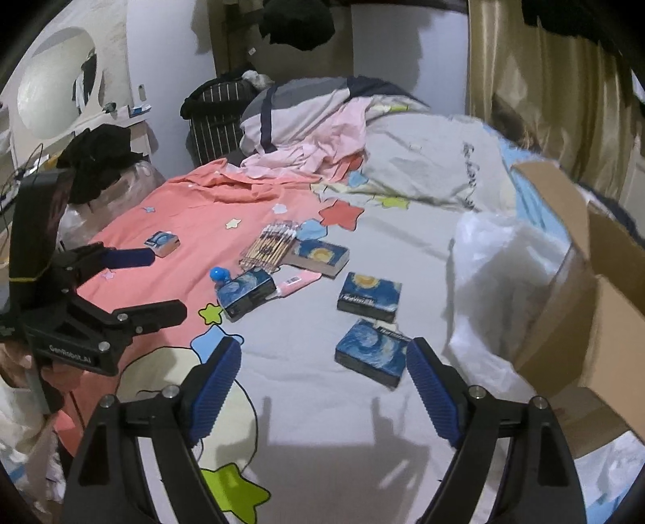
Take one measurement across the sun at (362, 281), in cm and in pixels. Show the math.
Actual size ≈ 2.8 cm
Opposite edges: (352, 279), (377, 284)
Size in pixels = sqrt((377 - 352)^2 + (284 - 279)^2) = 25 px
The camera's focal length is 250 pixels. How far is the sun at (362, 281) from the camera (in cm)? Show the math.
Depth = focal length * actual size / size in pixels = 250 * 2.8 / 25 = 28.0 cm
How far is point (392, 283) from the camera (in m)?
0.267
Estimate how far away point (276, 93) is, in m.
0.566
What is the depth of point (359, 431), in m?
0.171
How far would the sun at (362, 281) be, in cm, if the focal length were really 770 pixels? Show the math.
Depth = focal length * actual size / size in pixels = 770 * 2.8 / 25 = 86.2 cm
